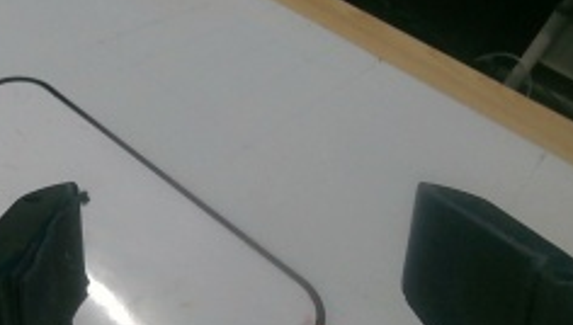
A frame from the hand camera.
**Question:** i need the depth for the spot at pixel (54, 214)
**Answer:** 3.2 in.

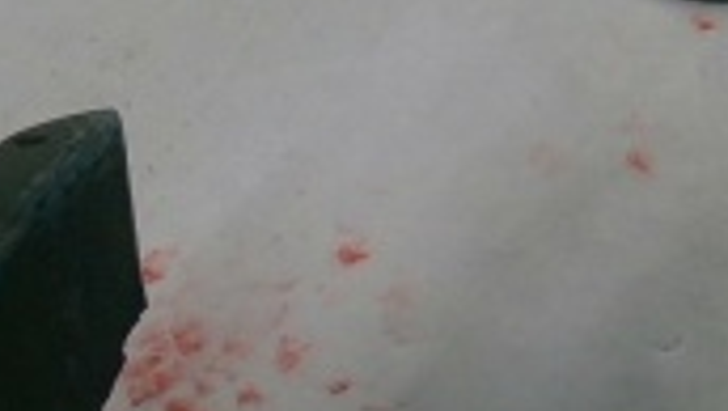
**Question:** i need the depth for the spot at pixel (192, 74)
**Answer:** 6.6 in.

